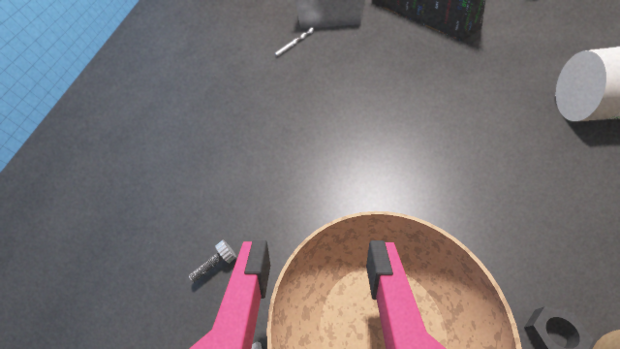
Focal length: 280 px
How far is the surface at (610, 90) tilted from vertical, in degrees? approximately 33°
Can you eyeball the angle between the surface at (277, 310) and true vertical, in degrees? approximately 10°
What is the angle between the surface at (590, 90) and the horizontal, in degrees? approximately 90°
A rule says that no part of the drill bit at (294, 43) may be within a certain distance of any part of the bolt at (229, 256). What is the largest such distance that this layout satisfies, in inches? approximately 8.2 inches
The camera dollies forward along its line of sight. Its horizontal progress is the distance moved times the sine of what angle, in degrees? approximately 36°
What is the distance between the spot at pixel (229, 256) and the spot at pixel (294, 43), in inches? approximately 9.5 inches
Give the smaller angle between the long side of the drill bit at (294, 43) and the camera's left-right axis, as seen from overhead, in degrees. approximately 42°
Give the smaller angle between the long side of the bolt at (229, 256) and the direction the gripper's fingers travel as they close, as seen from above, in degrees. approximately 40°
